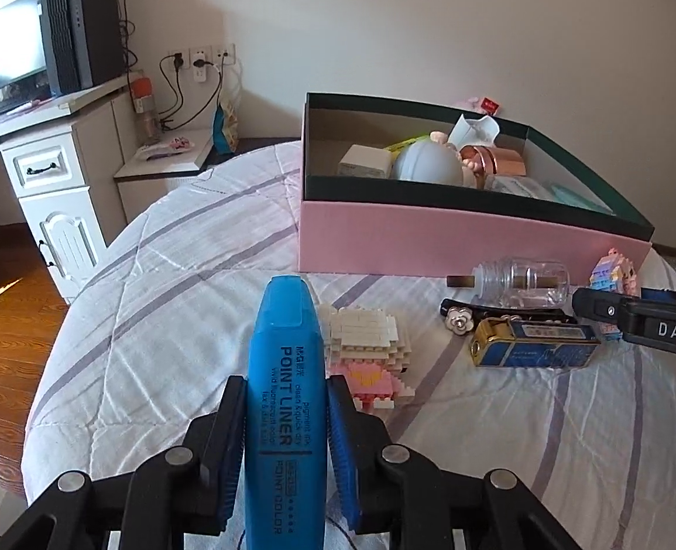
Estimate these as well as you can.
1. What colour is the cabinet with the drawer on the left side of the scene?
The cabinet is white.
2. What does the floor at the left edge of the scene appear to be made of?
The floor appears to be made of wood.
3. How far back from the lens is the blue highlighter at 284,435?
3.8 inches
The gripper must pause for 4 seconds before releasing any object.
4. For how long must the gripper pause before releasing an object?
4 seconds
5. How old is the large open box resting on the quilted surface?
The age of the box cannot be determined from the photograph.
